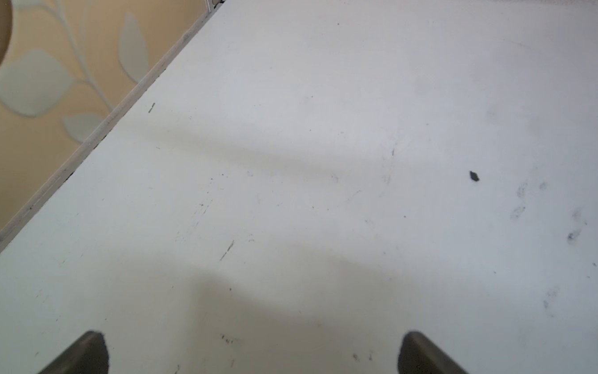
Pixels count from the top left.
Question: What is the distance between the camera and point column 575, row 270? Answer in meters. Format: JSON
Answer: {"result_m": 0.168}

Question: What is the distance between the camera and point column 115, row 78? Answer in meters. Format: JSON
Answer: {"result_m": 0.305}

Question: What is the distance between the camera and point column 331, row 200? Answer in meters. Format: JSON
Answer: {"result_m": 0.192}

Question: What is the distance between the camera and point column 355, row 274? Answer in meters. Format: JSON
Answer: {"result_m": 0.166}

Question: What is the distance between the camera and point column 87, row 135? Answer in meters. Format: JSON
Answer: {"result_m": 0.286}

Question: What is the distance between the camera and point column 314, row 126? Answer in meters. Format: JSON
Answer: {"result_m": 0.230}

